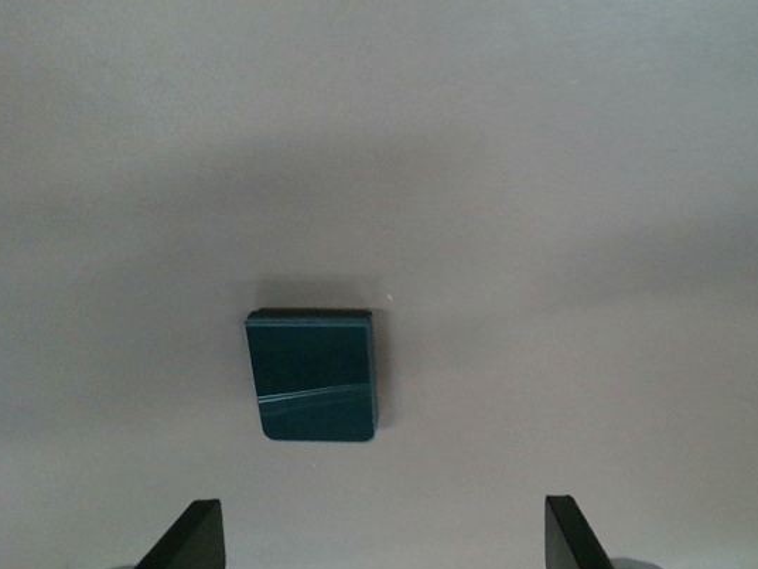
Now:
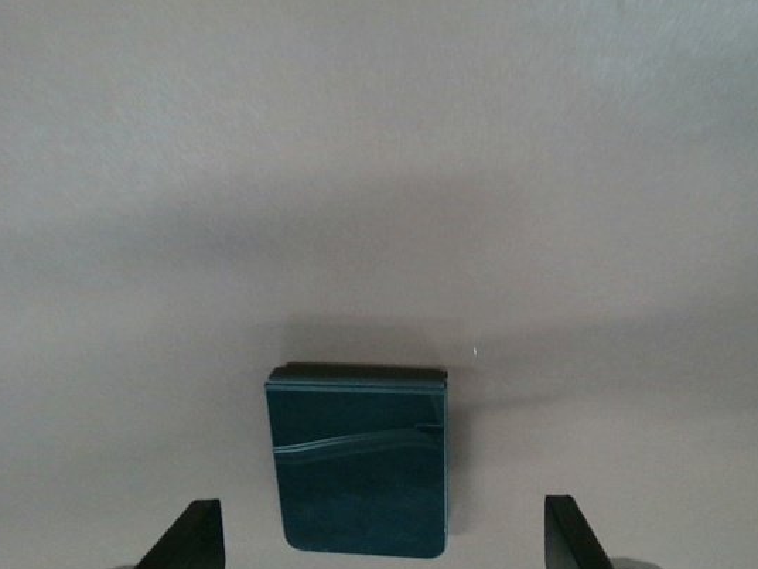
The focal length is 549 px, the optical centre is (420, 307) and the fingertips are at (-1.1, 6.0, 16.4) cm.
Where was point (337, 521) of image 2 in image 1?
[299, 417]
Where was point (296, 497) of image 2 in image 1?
[269, 401]
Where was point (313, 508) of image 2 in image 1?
[282, 408]
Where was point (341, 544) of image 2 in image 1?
[305, 434]
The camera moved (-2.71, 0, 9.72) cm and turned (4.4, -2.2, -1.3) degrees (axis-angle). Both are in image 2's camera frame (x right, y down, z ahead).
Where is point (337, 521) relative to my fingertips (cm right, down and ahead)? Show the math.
Same point in image 1: (299, 417)
Lens distortion: small
Corrected for the turn = (299, 417) rotated by (-4.4, 2.2, 1.3) degrees = (316, 458)
Shift in y = 458 - 521 = -63 px
Pixels from centre = 458 - 307 = 151 px
Depth = (focal length * move down - pixels from centre * move ahead) / shift = (549 * 0 - 151 * 9.72) / (-63) = (0 - 1467.72) / (-63) = -1467.72 / (-63) = 23.3 cm
Right of the camera = (x - centre x) * depth / focal length = (337 - 420) * 23.3 / 549 = -3.5 cm
Down from the camera = (y - centre y) * depth / focal length = (521 - 307) * 23.3 / 549 = 9.1 cm
From the fingertips = (right, down, depth) - fingertips = (-3.5, 9.1, 23.3) - (-1.1, 6.0, 16.4) = (-2.4, 3.1, 6.9) cm
Between the fingers? no
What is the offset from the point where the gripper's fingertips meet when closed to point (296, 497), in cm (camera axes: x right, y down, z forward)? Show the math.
Same point in image 1: (269, 401)
Lens distortion: small
Corrected for the turn = (269, 401) rotated by (-4.4, 2.2, 1.3) degrees = (287, 441)
Shift in y = 441 - 497 = -56 px
Pixels from centre = 441 - 307 = 134 px
Depth = (focal length * move down - pixels from centre * move ahead) / shift = (549 * 0 - 134 * 9.72) / (-56) = (0 - 1302.48) / (-56) = -1302.48 / (-56) = 23.3 cm
Right of the camera = (x - centre x) * depth / focal length = (296 - 420) * 23.3 / 549 = -5.3 cm
Down from the camera = (y - centre y) * depth / focal length = (497 - 307) * 23.3 / 549 = 8.1 cm
From the fingertips = (right, down, depth) - fingertips = (-5.3, 8.1, 23.3) - (-1.1, 6.0, 16.4) = (-4.2, 2.1, 6.9) cm
Between the fingers? no
